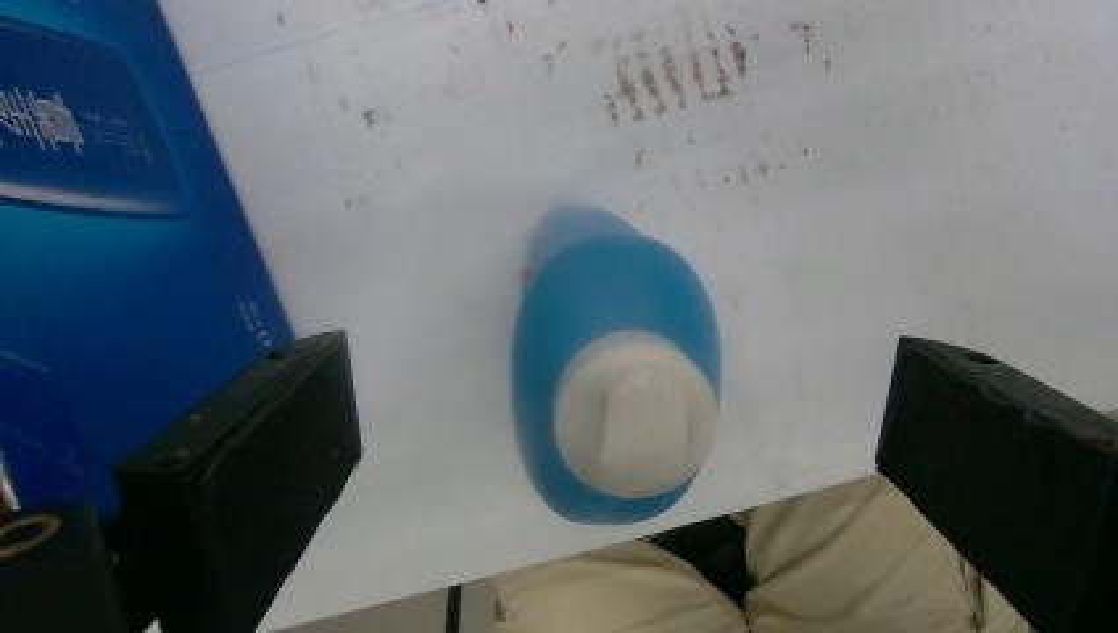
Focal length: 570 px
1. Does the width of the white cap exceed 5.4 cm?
No
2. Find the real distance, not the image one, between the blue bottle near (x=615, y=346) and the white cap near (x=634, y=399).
Approximately 1.4 cm.
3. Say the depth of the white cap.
Estimated at 10.3 cm.
